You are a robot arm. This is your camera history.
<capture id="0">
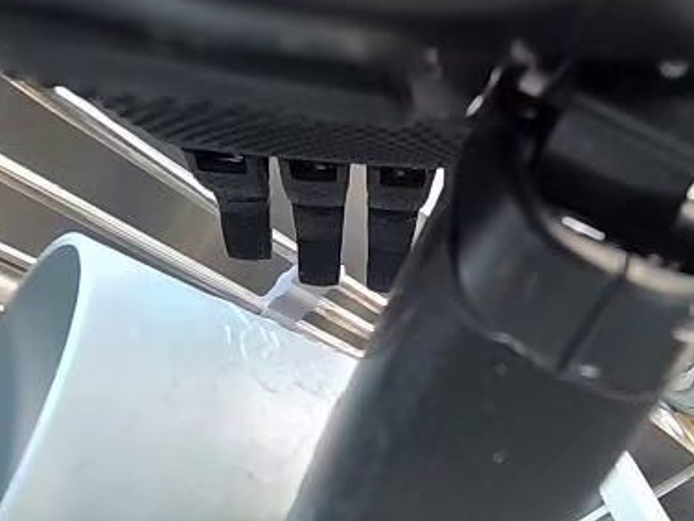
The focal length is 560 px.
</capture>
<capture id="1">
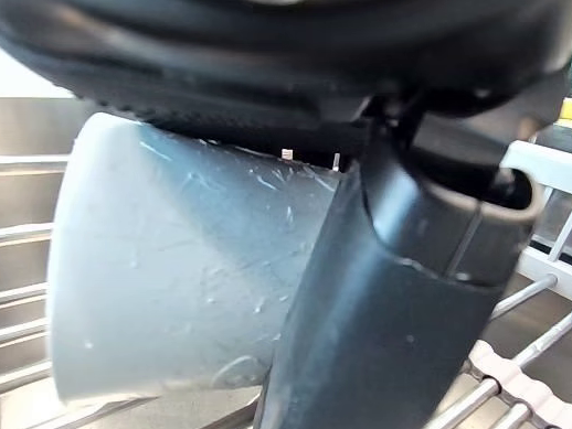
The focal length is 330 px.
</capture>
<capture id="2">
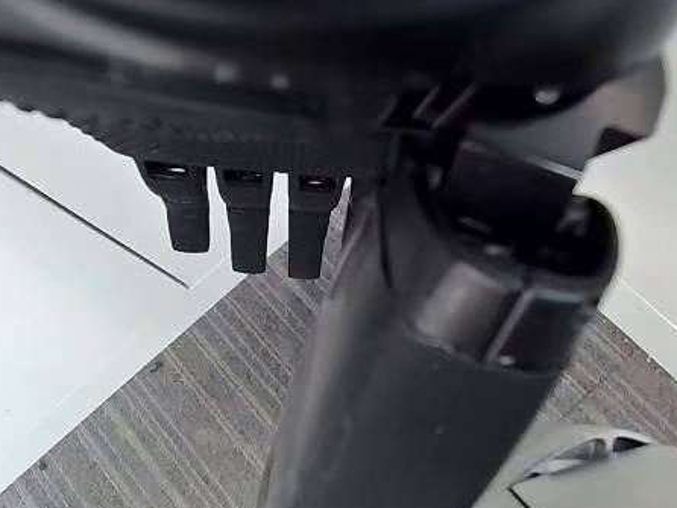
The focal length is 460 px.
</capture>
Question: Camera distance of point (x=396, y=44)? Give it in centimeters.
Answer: around 4.9cm

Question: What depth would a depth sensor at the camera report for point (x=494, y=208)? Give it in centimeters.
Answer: around 5.5cm

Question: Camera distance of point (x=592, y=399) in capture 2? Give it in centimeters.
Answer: around 61.8cm

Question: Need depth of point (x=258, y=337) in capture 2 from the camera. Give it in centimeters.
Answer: around 66.4cm

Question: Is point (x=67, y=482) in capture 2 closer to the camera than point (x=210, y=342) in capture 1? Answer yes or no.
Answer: no

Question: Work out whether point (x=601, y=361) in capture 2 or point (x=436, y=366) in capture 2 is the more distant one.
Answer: point (x=601, y=361) in capture 2

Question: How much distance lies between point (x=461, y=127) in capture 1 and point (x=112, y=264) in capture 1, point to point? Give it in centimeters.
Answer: around 6.8cm

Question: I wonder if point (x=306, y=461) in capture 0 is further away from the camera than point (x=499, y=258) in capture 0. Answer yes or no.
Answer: yes

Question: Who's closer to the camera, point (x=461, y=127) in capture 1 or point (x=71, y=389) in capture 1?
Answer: point (x=461, y=127) in capture 1

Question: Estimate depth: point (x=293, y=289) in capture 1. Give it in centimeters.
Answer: around 7.2cm

